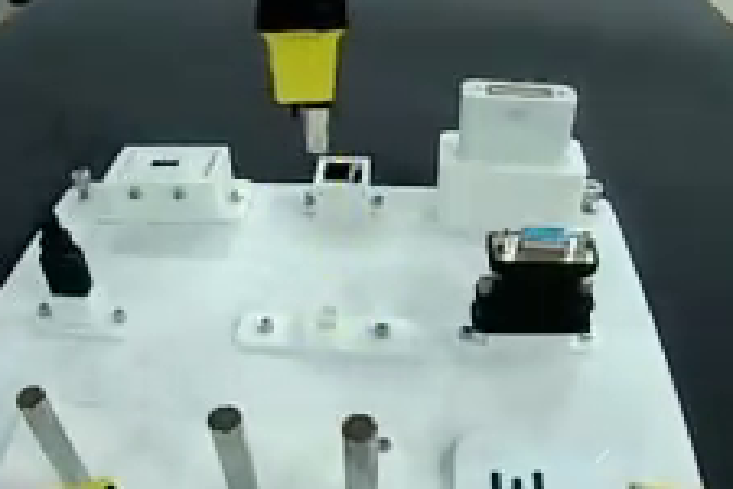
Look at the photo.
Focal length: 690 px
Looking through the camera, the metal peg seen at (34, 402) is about 15 cm away.
